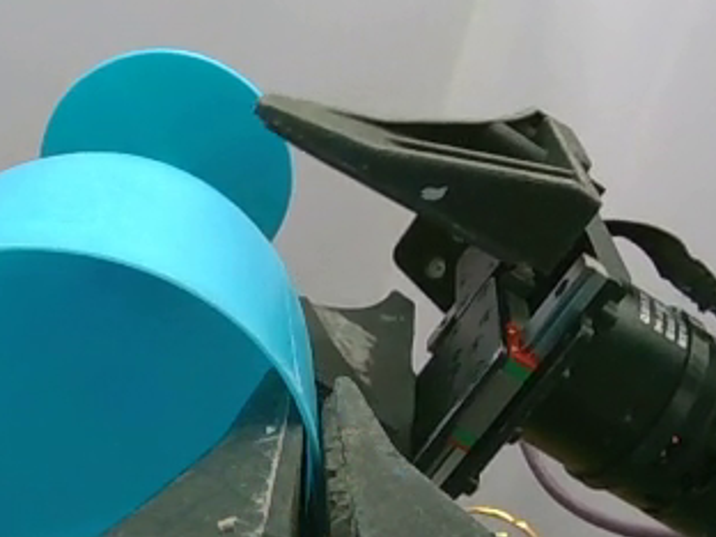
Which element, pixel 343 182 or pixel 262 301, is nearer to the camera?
pixel 262 301

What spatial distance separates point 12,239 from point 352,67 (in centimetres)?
80.7

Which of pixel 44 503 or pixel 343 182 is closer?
pixel 44 503

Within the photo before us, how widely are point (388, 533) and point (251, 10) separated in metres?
0.756

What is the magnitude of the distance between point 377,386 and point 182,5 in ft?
1.904

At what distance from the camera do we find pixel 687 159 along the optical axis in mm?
779

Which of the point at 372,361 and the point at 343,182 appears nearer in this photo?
the point at 372,361

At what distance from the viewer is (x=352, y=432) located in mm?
115

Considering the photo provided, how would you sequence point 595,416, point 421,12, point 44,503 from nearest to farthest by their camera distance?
point 44,503 < point 595,416 < point 421,12

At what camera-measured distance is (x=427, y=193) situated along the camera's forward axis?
0.207m

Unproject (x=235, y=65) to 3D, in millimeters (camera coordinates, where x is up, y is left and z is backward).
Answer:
(180, 109, -801)

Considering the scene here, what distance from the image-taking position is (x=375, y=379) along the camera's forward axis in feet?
0.803

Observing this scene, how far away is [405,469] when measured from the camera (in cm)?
10.2

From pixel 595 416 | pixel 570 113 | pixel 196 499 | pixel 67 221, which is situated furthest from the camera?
pixel 570 113

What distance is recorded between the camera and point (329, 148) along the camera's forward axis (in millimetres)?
201

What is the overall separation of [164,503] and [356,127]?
0.134 metres

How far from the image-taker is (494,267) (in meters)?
0.260

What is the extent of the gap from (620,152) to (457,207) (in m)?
0.660

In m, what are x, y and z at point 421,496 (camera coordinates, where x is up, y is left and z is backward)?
(-0.024, -0.007, -0.094)

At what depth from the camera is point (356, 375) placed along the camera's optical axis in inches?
9.35

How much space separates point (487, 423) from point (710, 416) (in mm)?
67

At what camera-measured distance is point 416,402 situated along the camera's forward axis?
0.831 ft

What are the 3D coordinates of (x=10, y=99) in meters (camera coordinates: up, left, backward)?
(0.128, 0.265, -0.677)
